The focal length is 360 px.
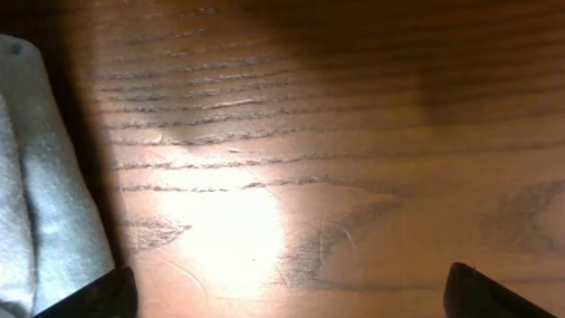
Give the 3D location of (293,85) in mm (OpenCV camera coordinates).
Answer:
(4, -25, 126)

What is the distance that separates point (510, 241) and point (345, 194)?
83 millimetres

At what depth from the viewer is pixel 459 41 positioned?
0.12 metres

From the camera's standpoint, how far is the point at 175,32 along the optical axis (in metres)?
0.12

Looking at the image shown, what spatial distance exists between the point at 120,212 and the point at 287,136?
0.07m

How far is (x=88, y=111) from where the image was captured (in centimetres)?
12.4

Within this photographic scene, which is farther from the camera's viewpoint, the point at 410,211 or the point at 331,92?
the point at 410,211

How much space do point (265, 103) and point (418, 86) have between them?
55 mm

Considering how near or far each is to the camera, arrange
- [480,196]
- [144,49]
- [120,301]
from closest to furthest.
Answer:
[120,301] → [144,49] → [480,196]

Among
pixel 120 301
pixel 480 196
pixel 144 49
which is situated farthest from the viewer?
pixel 480 196

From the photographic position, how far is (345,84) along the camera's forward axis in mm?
127

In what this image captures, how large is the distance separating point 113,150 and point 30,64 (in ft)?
0.12

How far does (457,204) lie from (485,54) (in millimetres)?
61

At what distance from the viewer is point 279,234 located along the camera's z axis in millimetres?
150

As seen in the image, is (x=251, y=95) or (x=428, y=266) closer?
(x=251, y=95)

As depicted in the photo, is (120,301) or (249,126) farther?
(249,126)

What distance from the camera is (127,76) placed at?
12.0cm

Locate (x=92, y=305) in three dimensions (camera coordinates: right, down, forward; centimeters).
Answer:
(-4.0, 3.1, 7.5)

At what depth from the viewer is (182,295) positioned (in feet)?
0.52

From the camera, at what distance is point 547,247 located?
0.536 feet

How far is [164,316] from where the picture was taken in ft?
0.54

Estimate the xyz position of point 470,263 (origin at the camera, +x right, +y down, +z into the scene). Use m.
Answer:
(0.087, 0.048, 0.164)

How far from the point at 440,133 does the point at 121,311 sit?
0.395ft
